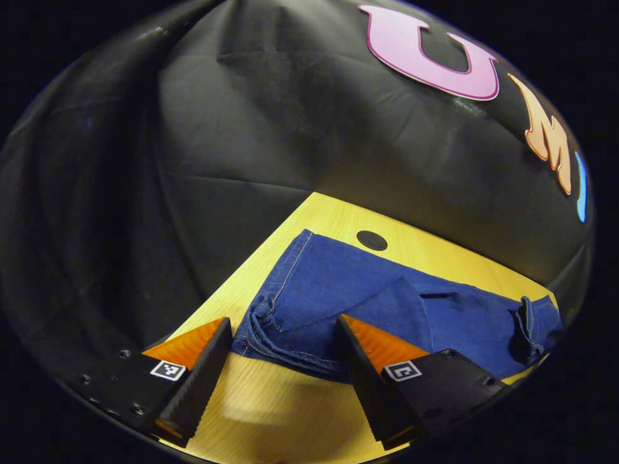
**What's the camera depth reading for the spot at x=127, y=205, in meters?**
0.341 meters

**How far is the spot at x=371, y=256 from me, looking through this camera, in meters?**
0.272 meters

**In the actual world, the spot at x=197, y=100 is how far from the spot at x=391, y=257, in meters?**
0.534 meters

**Is the spot at x=255, y=198 less than 1 meter from the camera? Yes or no?**
yes

**From the camera, how far is the spot at x=347, y=285, in meters?**
0.220 meters

**What's the range from the camera to the spot at x=197, y=100, in meters?**
0.324 meters

**Does the spot at x=391, y=257 fall at a range of less than 0.4 meters from the camera? Yes or no?**
yes

